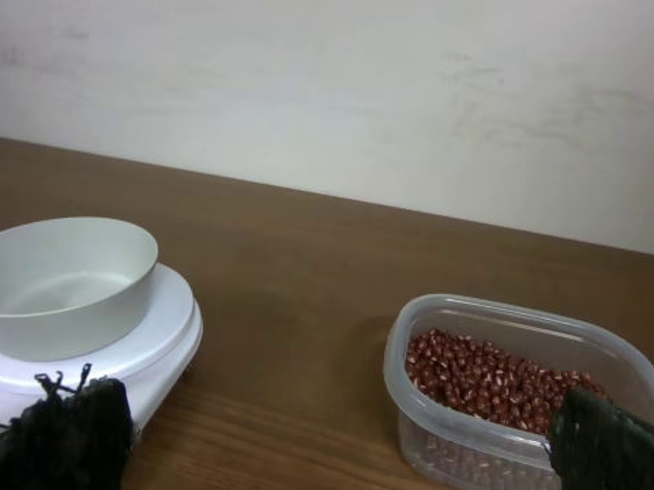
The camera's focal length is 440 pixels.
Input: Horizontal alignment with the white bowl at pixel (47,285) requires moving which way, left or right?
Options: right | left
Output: left
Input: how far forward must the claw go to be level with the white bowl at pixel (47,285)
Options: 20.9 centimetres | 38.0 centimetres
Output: 20.9 centimetres
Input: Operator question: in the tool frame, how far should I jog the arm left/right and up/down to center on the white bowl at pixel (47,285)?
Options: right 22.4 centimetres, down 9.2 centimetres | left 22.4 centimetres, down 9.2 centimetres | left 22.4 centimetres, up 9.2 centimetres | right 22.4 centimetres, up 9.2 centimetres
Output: left 22.4 centimetres, down 9.2 centimetres
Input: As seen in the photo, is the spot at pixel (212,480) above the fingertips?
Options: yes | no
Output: no
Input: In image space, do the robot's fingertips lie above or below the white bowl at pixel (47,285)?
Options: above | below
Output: below
